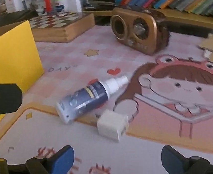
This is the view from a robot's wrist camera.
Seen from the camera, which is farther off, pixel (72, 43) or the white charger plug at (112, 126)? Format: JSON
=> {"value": "pixel (72, 43)"}
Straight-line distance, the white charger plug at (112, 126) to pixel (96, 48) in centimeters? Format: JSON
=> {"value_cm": 26.7}
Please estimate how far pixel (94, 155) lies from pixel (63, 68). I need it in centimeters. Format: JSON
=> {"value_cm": 22.3}
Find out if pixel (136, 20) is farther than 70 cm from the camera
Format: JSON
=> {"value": false}
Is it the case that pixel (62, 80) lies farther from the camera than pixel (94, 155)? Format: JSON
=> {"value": true}
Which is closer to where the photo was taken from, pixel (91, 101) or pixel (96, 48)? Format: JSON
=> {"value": "pixel (91, 101)"}
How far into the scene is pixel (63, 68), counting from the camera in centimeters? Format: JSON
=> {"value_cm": 37.9}
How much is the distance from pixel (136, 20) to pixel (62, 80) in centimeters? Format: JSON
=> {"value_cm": 19.1}
